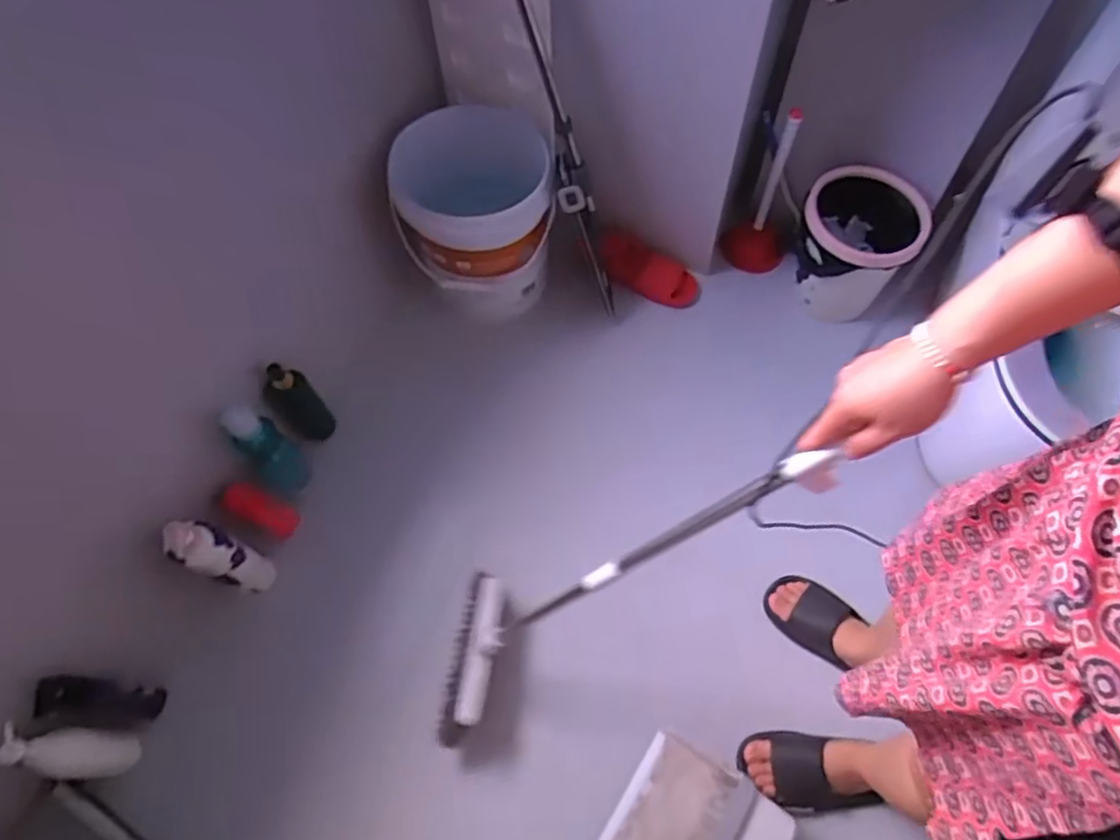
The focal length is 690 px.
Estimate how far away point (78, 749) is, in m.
0.974
